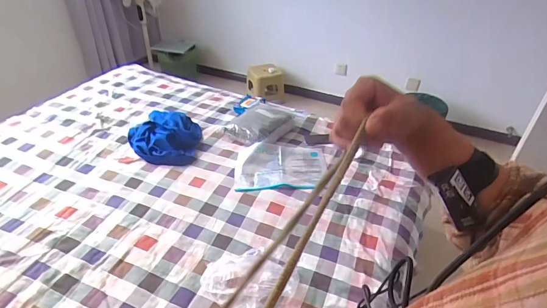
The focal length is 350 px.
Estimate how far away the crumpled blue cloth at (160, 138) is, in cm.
140.6
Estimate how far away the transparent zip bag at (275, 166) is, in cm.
133.7
